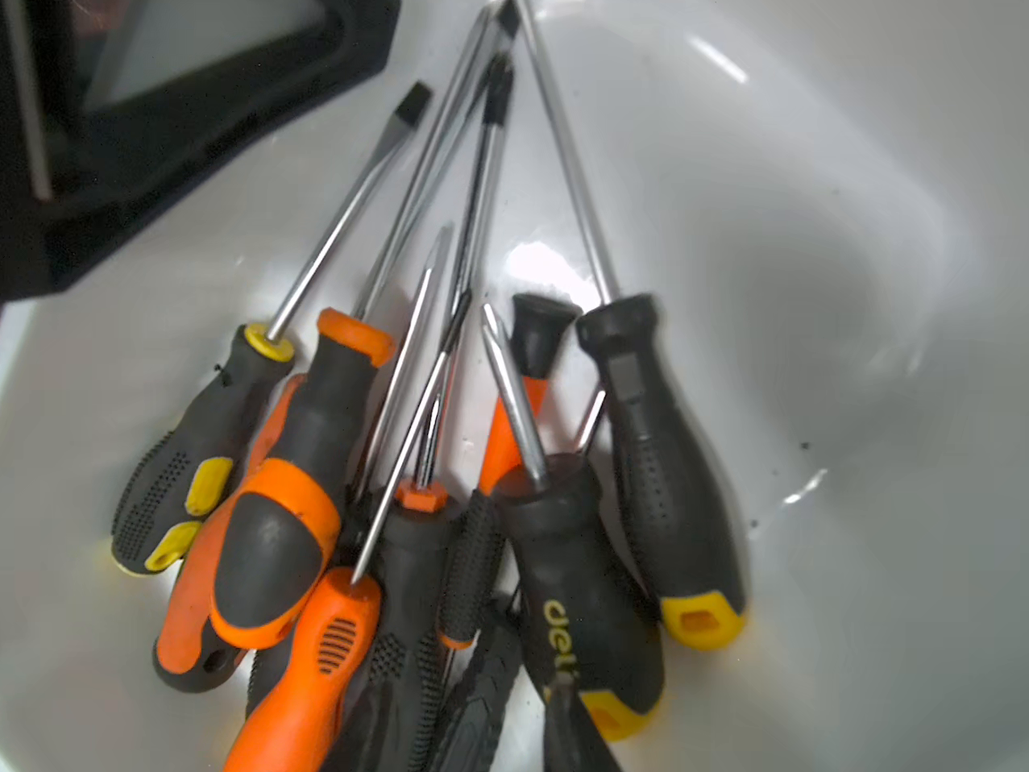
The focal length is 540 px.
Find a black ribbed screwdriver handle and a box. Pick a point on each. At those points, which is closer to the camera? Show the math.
Black ribbed screwdriver handle: at (468, 746), depth ≈ 15.2 cm
Box: at (876, 345), depth ≈ 11.9 cm
Compare the depths: 11.9 < 15.2
Closer: box
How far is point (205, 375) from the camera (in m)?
0.16
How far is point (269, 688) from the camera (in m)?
0.14
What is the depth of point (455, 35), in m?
0.13
